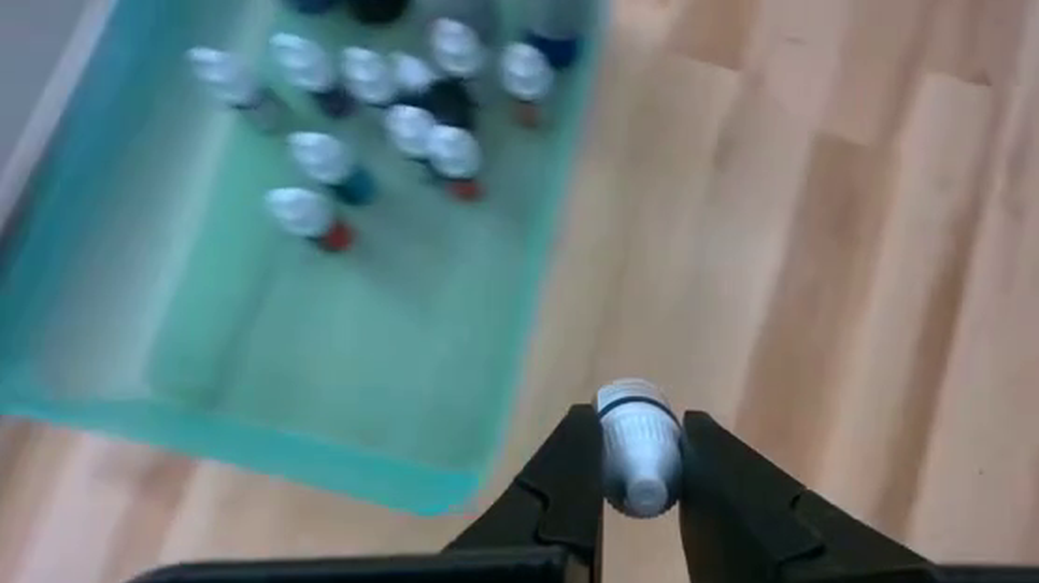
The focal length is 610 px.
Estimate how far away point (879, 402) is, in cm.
27.2
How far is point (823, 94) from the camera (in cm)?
29.6
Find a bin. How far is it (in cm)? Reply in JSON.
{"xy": [281, 352], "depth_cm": 27.5}
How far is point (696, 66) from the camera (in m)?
0.299
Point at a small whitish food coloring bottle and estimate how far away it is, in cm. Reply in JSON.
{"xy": [638, 445], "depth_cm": 9.7}
